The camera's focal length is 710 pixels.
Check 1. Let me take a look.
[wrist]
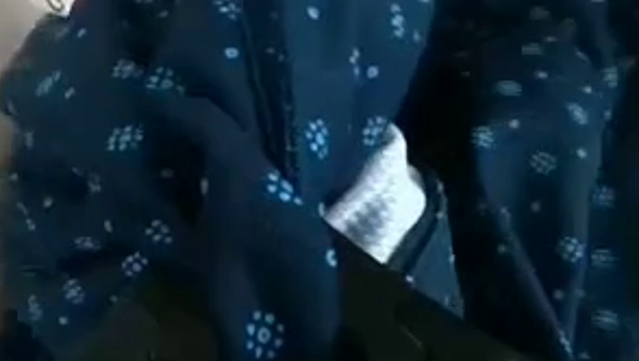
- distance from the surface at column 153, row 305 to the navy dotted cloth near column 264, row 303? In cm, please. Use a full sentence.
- A string stretched from the surface at column 153, row 305 to the navy dotted cloth near column 264, row 303 would measure 1.2 centimeters.
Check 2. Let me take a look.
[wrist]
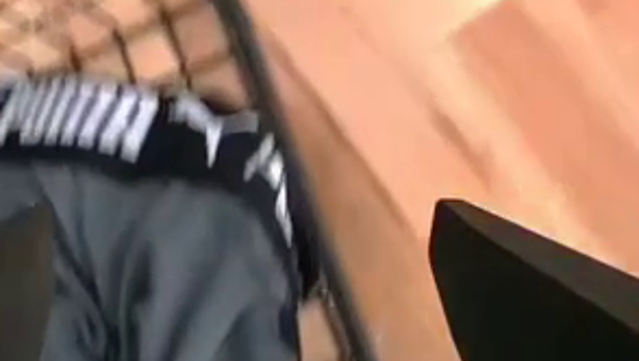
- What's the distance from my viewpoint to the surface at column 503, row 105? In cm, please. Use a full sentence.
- The surface at column 503, row 105 lies at roughly 29.2 centimeters from the camera.
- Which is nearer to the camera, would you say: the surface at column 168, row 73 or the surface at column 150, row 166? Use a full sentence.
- Between the surface at column 150, row 166 and the surface at column 168, row 73, the nearer to the camera turns out to be the surface at column 150, row 166.
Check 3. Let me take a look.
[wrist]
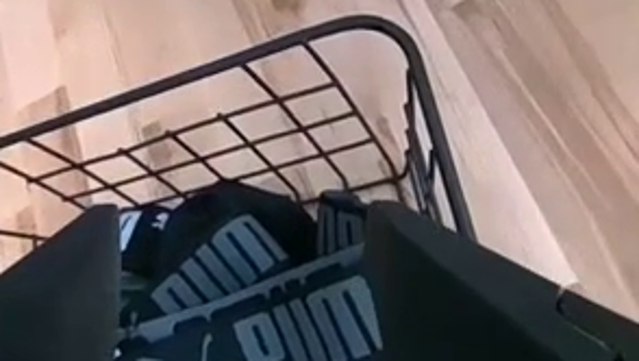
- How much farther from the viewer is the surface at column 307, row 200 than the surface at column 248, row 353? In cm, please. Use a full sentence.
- Seen from the camera, the surface at column 307, row 200 lies further off than the surface at column 248, row 353 by about 11.2 centimeters.
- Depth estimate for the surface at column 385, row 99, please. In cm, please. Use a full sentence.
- The camera depth at the surface at column 385, row 99 is 36.8 centimeters.
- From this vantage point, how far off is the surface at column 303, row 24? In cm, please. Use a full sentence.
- The camera depth at the surface at column 303, row 24 is 39.3 centimeters.
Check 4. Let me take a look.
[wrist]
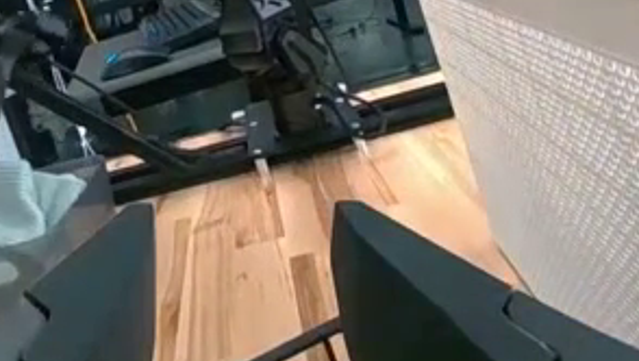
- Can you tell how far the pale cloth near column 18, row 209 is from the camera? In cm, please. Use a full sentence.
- The camera is separated from the pale cloth near column 18, row 209 by 59.6 centimeters.
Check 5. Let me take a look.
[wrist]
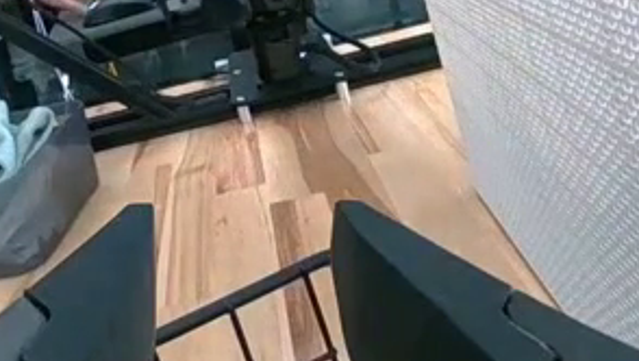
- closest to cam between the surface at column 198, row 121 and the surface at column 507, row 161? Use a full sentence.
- Out of the surface at column 198, row 121 and the surface at column 507, row 161, closest to the camera is the surface at column 507, row 161.
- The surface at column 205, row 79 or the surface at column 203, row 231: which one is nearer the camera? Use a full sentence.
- When the surface at column 205, row 79 and the surface at column 203, row 231 are compared by distance to the camera, the closer is the surface at column 203, row 231.
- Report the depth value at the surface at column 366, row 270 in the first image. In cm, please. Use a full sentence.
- The camera is separated from the surface at column 366, row 270 in the first image by 8.3 centimeters.
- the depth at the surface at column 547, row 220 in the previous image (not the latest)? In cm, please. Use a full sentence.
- The z-distance from the camera to the surface at column 547, row 220 in the previous image (not the latest) is 36.3 centimeters.
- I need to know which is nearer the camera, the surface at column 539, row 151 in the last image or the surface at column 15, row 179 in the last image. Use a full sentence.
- From the camera's viewpoint, the closer of the surface at column 539, row 151 in the last image and the surface at column 15, row 179 in the last image is the surface at column 539, row 151 in the last image.
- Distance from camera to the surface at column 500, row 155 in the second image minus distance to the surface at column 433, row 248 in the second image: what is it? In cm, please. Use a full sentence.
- The extra depth of the surface at column 500, row 155 in the second image over the surface at column 433, row 248 in the second image is 18.1 centimeters.
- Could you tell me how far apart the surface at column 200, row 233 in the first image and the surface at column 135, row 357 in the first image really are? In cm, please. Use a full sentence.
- The surface at column 200, row 233 in the first image and the surface at column 135, row 357 in the first image are 2.5 centimeters apart.
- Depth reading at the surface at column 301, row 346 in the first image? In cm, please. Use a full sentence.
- As far as I can tell, the surface at column 301, row 346 in the first image is 7.4 centimeters from the camera.
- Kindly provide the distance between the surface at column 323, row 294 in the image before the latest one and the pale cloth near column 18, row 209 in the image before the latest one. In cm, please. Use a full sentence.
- The surface at column 323, row 294 in the image before the latest one and the pale cloth near column 18, row 209 in the image before the latest one sit about 28.5 centimeters from each other.
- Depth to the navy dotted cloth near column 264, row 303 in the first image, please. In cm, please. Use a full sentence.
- The distance from the camera to the navy dotted cloth near column 264, row 303 in the first image is 7.7 centimeters.
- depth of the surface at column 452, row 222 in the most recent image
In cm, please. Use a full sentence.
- In camera coordinates, the surface at column 452, row 222 in the most recent image has a depth of 48.7 centimeters.
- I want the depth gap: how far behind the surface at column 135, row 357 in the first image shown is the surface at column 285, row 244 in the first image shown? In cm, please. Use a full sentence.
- The surface at column 285, row 244 in the first image shown is more remote from the camera than the surface at column 135, row 357 in the first image shown by 2.0 centimeters.
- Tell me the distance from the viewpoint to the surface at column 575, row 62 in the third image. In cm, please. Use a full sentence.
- In camera coordinates, the surface at column 575, row 62 in the third image has a depth of 34.5 centimeters.
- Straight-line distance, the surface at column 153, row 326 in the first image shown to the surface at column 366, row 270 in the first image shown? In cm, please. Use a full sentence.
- The 3D distance between the surface at column 153, row 326 in the first image shown and the surface at column 366, row 270 in the first image shown comes to 2.7 centimeters.
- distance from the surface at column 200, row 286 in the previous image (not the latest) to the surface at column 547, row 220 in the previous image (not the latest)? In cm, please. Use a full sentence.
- The distance of the surface at column 200, row 286 in the previous image (not the latest) from the surface at column 547, row 220 in the previous image (not the latest) is about 28.7 centimeters.
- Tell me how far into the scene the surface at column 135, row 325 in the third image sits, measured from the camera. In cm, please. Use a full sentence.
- The surface at column 135, row 325 in the third image has a depth from the camera of 24.9 centimeters.
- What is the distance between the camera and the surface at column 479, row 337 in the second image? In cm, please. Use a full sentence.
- The surface at column 479, row 337 in the second image sits 10.0 centimeters from the camera.
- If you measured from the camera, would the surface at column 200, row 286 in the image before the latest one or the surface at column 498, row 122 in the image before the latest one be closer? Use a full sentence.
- Of the two, the surface at column 200, row 286 in the image before the latest one and the surface at column 498, row 122 in the image before the latest one, the one nearest the camera is the surface at column 498, row 122 in the image before the latest one.
